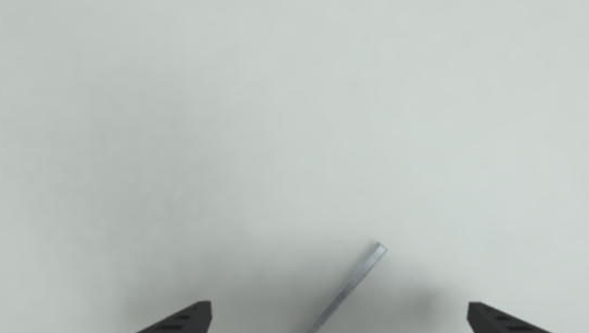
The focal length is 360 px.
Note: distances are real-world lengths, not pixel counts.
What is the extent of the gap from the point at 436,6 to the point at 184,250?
155mm

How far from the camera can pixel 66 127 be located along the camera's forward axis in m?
0.174

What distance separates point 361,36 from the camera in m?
0.163

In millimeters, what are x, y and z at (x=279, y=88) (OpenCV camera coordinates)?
(-6, -34, 165)

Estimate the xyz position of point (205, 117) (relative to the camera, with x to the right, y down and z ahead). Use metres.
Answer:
(-0.040, -0.021, 0.168)

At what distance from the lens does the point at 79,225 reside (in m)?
0.171

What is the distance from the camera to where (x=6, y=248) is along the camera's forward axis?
17.5 centimetres

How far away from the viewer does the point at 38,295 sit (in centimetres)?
17.2

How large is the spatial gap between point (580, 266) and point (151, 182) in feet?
0.639

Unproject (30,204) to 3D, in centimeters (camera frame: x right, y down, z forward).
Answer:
(-12.3, 1.8, 17.4)

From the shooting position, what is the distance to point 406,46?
0.161m

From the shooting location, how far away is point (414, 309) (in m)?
0.154

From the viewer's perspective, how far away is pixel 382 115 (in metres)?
0.160

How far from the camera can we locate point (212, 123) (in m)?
0.168
